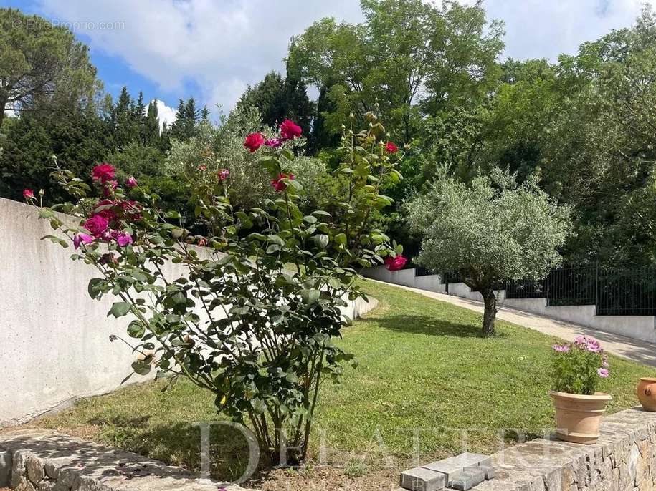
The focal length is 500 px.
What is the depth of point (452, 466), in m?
2.932
